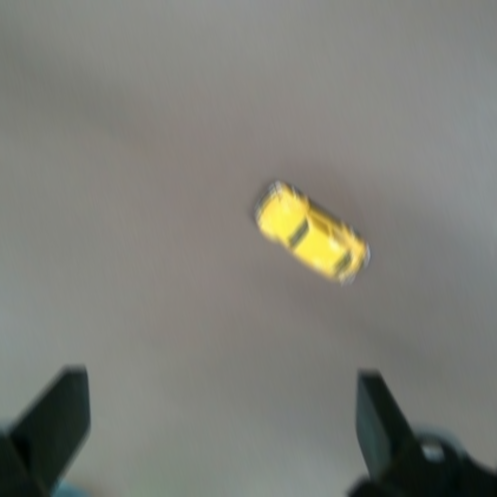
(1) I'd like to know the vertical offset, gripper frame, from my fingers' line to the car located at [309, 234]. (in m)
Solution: up: 0.015 m
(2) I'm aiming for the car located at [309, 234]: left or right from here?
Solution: right
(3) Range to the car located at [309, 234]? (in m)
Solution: 0.405 m
